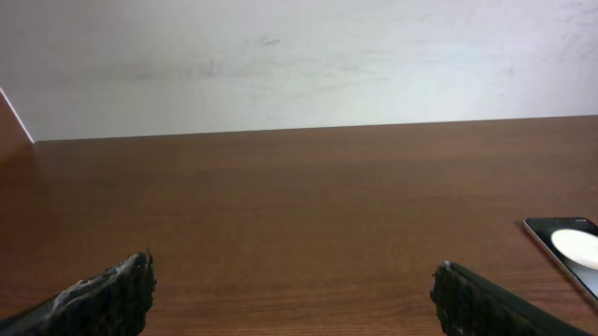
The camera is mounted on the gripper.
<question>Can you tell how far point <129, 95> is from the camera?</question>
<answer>58.1 cm.</answer>
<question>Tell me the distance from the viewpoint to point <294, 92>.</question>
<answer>58.6 cm.</answer>
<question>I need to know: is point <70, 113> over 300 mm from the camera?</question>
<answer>Yes.</answer>
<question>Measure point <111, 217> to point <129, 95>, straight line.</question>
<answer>28.7 cm.</answer>
